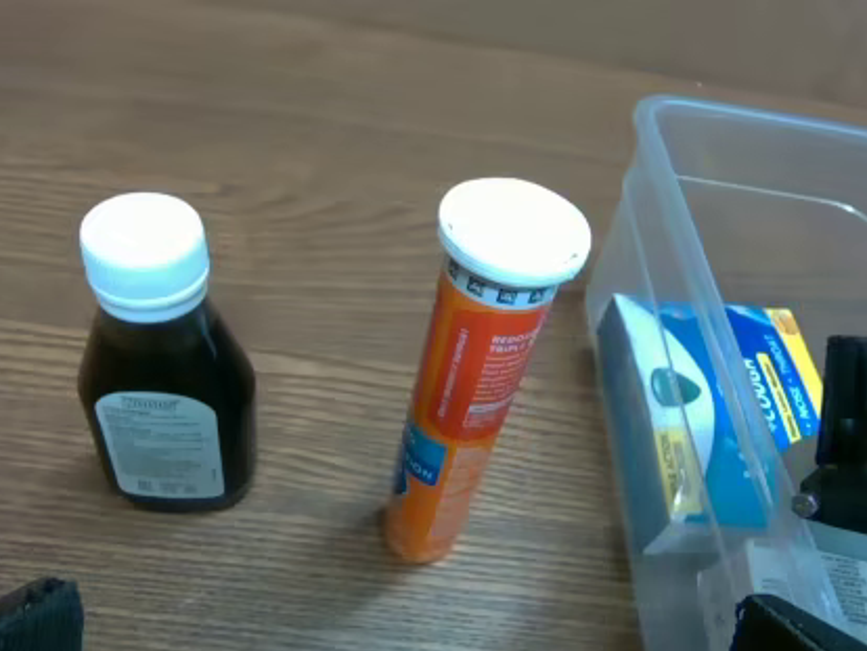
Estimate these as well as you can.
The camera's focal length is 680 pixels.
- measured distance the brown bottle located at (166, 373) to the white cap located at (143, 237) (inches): 1.5
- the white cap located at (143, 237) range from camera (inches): 6.5
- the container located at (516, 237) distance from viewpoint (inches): 5.6
